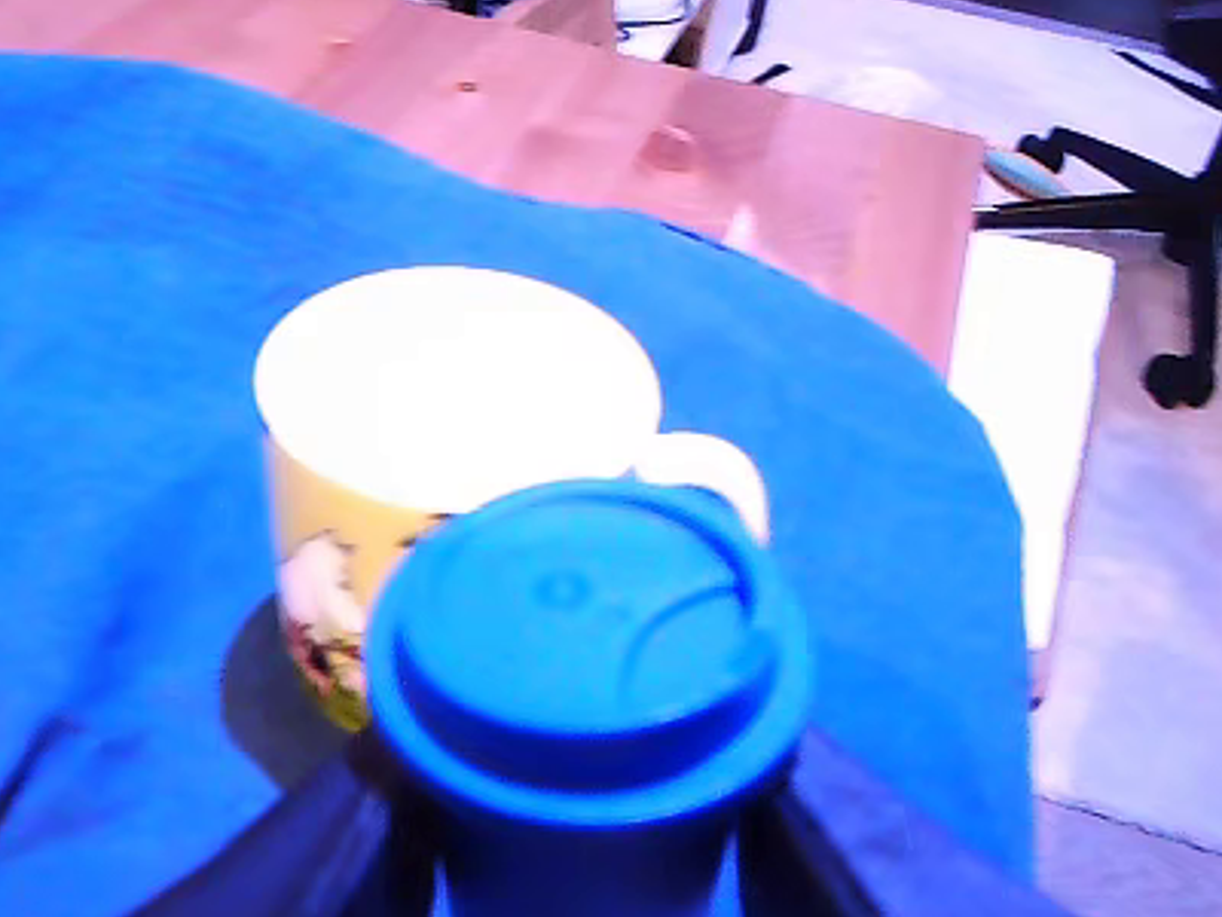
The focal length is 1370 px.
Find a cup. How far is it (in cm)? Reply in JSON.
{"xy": [591, 655], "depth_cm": 9.8}
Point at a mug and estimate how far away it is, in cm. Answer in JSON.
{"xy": [423, 392], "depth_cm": 28.7}
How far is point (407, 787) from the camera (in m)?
0.107
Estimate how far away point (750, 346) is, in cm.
40.1
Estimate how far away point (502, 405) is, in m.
0.288
